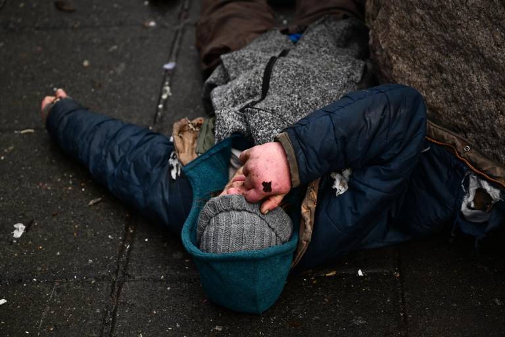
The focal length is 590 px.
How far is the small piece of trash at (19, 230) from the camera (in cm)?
257.0
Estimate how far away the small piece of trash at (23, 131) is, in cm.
305.1
